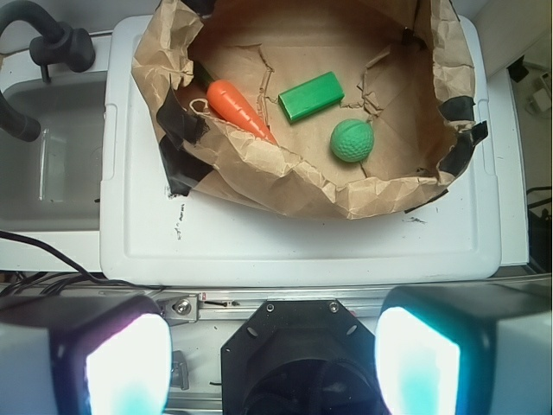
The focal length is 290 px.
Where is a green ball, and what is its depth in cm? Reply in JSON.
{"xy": [351, 142], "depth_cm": 25.5}
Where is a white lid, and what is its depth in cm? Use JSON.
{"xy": [293, 247], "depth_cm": 28.3}
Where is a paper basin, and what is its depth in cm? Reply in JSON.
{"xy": [284, 174], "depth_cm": 17.6}
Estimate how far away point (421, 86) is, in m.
0.286
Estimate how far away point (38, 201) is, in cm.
31.8
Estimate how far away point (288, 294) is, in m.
0.279
